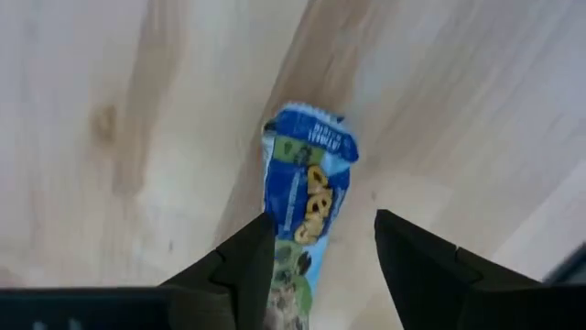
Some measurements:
Operator: Is the blue-and-white granola bar at column 309, row 188 less than 1 inch from the gripper's fingertips?
Robot: Yes
